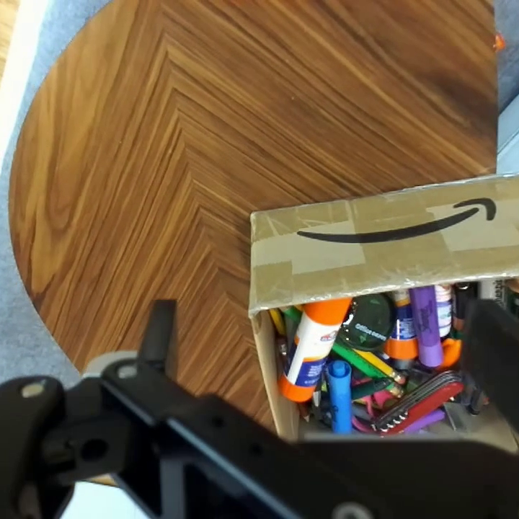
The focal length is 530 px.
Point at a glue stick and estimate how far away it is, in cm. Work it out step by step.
Location: (315, 349)
Opposite edges: (294, 338), (330, 353)
Size in pixels = √((330 − 294)² + (353 − 338)²) = 39 px
Real size ≈ 2.6 cm
Depth = focal length × real size ÷ size in pixels = 530 × 2.6 ÷ 39 = 35.3 cm
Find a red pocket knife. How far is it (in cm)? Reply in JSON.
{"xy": [419, 406], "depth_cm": 42.3}
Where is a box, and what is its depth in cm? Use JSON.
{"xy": [391, 248], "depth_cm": 33.2}
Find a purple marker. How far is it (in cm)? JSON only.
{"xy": [427, 327], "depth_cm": 37.9}
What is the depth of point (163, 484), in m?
0.10
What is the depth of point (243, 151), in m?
0.37
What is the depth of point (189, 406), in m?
0.10
